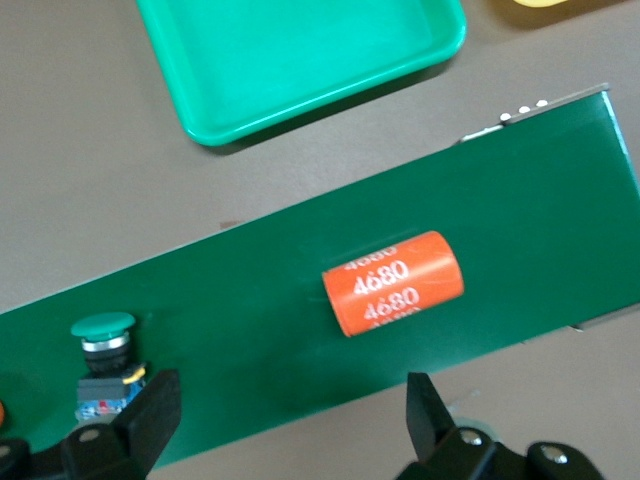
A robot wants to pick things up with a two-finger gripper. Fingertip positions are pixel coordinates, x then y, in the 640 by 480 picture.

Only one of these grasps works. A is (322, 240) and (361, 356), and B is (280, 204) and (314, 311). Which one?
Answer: A

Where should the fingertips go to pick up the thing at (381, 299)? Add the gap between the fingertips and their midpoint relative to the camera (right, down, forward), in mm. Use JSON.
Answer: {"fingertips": [[371, 236], [406, 326]], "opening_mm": 67, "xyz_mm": [46, 27, 268]}

